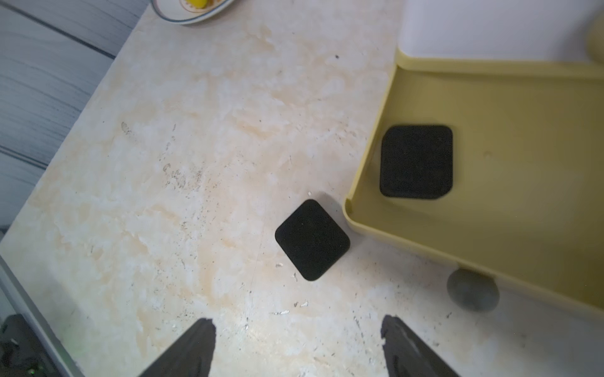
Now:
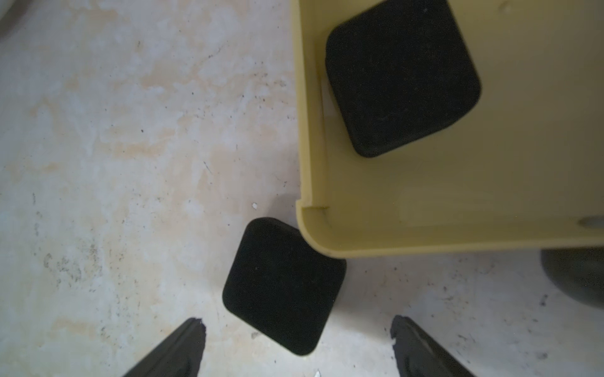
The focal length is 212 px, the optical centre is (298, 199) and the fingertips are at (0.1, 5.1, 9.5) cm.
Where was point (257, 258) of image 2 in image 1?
[304, 219]
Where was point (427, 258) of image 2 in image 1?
[395, 265]
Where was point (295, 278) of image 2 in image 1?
[320, 238]
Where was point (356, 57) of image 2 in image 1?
[399, 143]
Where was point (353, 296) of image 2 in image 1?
[345, 268]
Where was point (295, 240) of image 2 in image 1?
[329, 219]
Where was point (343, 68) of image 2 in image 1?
[390, 145]
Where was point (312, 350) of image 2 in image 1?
[314, 280]
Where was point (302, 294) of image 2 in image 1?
[320, 248]
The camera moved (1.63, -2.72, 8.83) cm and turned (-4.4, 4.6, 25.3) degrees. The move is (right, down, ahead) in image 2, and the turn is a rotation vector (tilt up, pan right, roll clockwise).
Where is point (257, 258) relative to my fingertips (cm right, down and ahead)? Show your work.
In image 1: (304, 219)
Lens distortion: small
With the camera's turn undone = (304, 219) rotated by (4.4, -4.6, -25.3) degrees = (292, 202)
Parallax in y = 202 - 258 = -56 px
Pixels from centre = 202 - 199 = 3 px
Depth = (focal length * move down - pixels from centre * move ahead) / parallax = (212 * (-2.72) - 3 * 8.83) / (-56) = (-576.64 - 26.49) / (-56) = -603.13 / (-56) = 10.8 cm
Right of the camera ~ -2.1 cm
Down from the camera ~ 2.8 cm
Offset = (right, down, depth) - fingertips = (-2.1, 2.8, 10.8) - (0.1, 5.1, 9.5) = (-2.2, -2.3, 1.3) cm
Would the fingertips close on that exact spot? no
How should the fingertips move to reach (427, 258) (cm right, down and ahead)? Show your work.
In image 1: (395, 265)
Lens distortion: small
With the camera's turn undone = (395, 265) rotated by (4.4, -4.6, -25.3) degrees = (389, 205)
Parallax in y = 205 - 258 = -53 px
Pixels from centre = 205 - 199 = 6 px
Depth = (focal length * move down - pixels from centre * move ahead) / parallax = (212 * (-2.72) - 6 * 8.83) / (-53) = (-576.64 - 52.98) / (-53) = -629.62 / (-53) = 11.9 cm
Right of the camera ~ 7.3 cm
Down from the camera ~ 3.1 cm
Offset = (right, down, depth) - fingertips = (7.3, 3.1, 11.9) - (0.1, 5.1, 9.5) = (7.2, -2.0, 2.4) cm
Would the fingertips close on that exact spot? no
